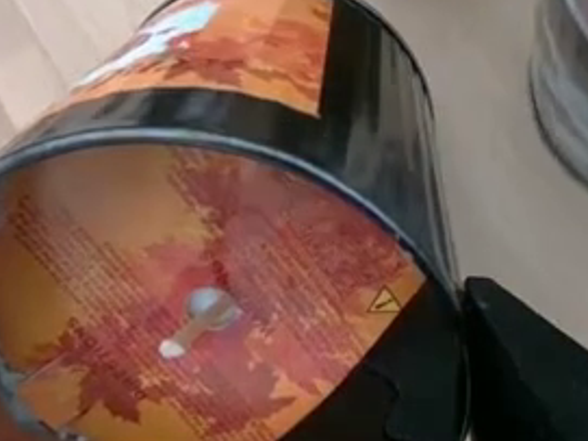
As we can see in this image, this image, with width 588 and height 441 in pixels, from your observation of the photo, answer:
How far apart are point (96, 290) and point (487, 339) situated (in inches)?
2.82

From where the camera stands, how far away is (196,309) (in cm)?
12.8

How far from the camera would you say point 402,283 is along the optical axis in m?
0.117

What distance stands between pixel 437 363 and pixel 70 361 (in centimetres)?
7.4

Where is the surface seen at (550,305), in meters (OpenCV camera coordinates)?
(0.068, 0.023, 0.180)

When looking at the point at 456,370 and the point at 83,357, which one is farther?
the point at 83,357

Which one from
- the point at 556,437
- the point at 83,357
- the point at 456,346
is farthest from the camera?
the point at 83,357

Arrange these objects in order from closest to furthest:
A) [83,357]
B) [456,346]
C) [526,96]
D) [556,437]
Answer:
[556,437] < [456,346] < [83,357] < [526,96]

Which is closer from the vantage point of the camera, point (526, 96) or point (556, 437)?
point (556, 437)

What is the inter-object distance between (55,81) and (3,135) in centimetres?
4.3

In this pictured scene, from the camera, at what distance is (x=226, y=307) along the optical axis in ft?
0.421

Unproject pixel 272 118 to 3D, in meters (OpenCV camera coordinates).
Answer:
(-0.002, -0.013, 0.089)

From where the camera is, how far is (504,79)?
189 mm

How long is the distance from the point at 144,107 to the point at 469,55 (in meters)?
0.128

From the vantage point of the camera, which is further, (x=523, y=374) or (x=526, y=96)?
(x=526, y=96)

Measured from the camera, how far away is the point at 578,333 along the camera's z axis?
6.96 inches

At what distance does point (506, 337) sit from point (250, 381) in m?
0.061

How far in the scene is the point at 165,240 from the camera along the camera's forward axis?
12.5cm

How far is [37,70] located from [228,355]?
0.332 m

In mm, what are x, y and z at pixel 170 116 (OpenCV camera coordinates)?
(-15, -13, 87)

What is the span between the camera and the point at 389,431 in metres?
0.061

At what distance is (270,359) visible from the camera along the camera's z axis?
5.04 inches

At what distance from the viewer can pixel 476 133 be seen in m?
0.190
